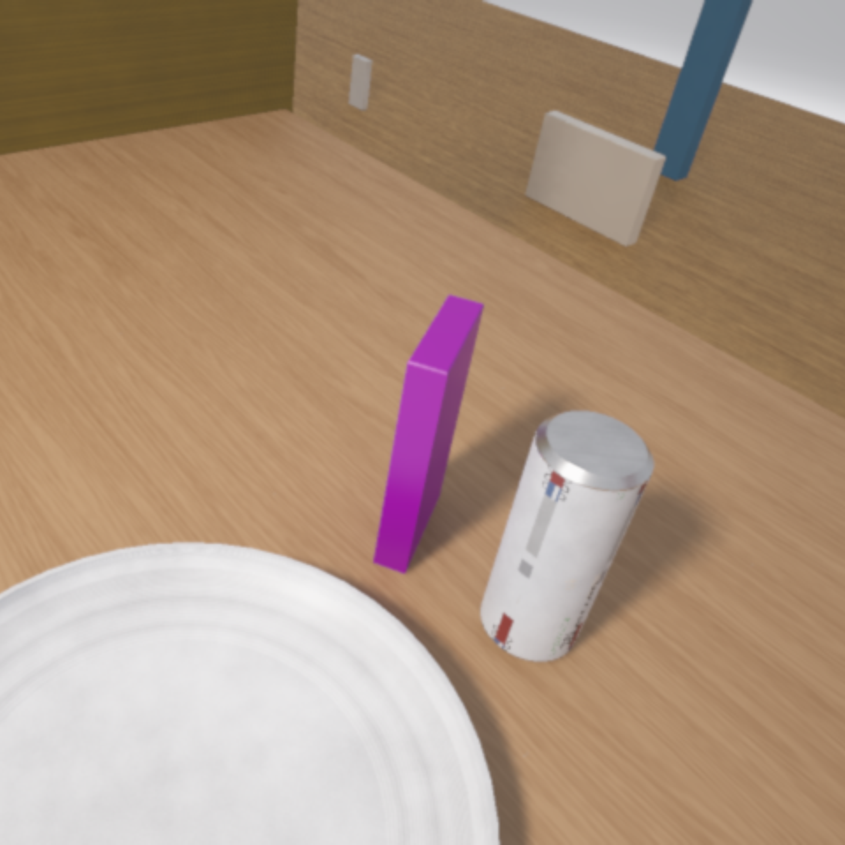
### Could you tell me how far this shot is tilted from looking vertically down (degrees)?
52 deg

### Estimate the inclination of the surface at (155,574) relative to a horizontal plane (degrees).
37 deg

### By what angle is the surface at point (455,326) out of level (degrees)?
0 deg

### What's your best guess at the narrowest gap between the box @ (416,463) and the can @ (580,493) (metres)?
0.05 m

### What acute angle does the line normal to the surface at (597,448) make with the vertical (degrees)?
0 deg

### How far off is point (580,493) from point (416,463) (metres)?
0.09 m

